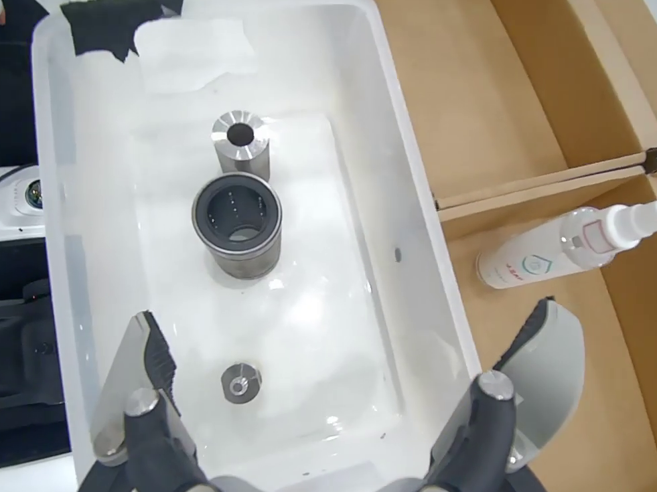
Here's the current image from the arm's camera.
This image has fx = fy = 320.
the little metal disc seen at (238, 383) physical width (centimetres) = 2
